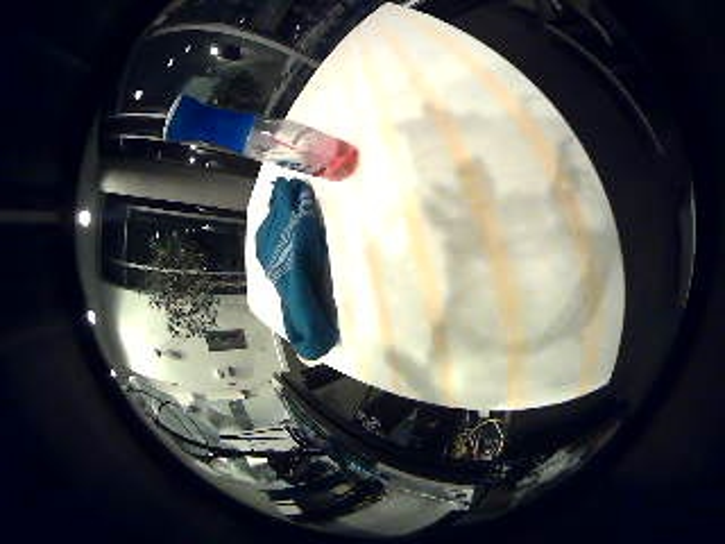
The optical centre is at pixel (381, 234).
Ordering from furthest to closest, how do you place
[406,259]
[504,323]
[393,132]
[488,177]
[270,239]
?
[270,239] → [393,132] → [406,259] → [488,177] → [504,323]

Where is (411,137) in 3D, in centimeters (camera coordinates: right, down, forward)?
(2.7, -10.4, 18.7)

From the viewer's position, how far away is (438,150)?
0.16 m

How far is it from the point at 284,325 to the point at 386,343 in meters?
0.22

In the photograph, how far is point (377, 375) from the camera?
175 mm

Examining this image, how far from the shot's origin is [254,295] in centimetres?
75.1

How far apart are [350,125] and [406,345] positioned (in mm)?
338

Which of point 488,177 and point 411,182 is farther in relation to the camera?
point 411,182

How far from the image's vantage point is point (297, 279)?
212 millimetres

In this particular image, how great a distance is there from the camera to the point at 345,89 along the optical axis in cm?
31.5

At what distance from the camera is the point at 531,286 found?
0.10 meters

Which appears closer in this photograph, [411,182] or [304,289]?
[411,182]

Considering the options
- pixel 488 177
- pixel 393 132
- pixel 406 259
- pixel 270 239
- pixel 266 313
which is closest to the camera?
pixel 488 177

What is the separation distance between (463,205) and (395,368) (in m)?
0.19

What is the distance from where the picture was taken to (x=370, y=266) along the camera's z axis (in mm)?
204

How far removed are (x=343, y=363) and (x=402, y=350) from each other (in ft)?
0.44

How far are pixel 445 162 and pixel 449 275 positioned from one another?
0.11 meters

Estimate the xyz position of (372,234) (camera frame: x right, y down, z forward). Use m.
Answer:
(-0.018, 0.011, 0.207)

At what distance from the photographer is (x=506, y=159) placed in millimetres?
121

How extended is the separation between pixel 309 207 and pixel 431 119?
232 mm

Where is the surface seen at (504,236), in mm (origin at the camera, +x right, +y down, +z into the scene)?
(91, 9, 118)

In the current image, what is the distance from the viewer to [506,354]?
0.323ft
